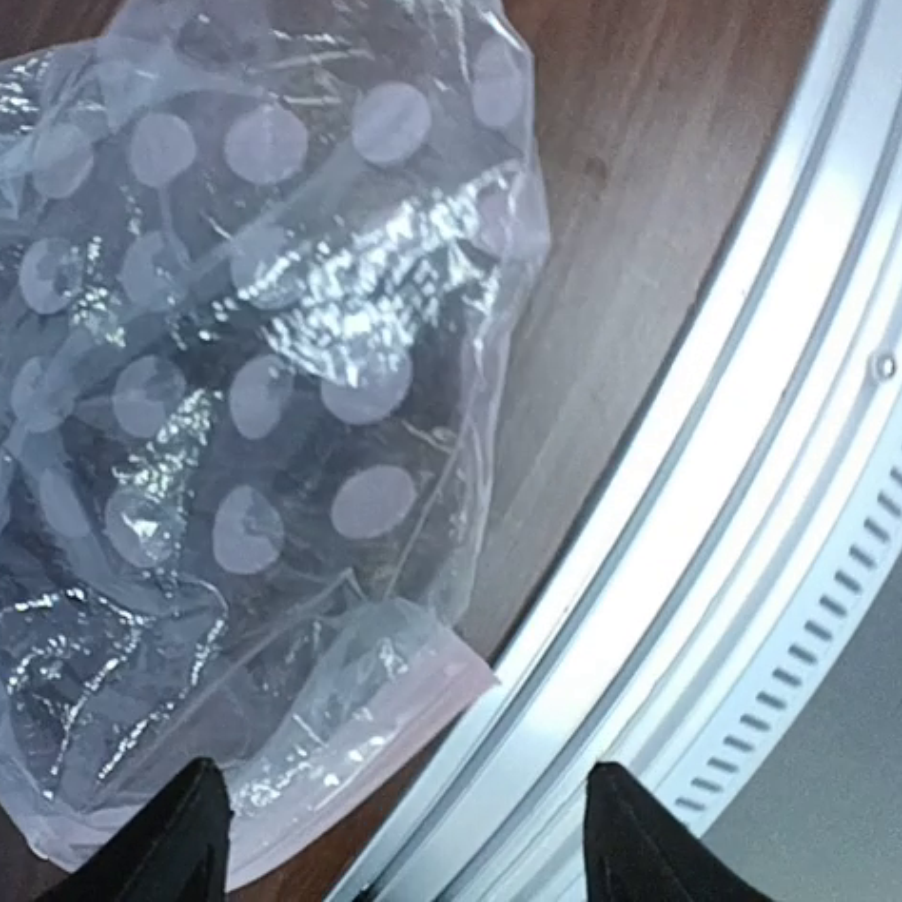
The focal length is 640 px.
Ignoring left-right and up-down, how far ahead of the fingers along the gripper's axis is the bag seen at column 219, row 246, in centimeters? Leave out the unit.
13.7

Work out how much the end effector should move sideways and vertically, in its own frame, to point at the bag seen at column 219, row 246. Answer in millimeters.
59 left; 72 up

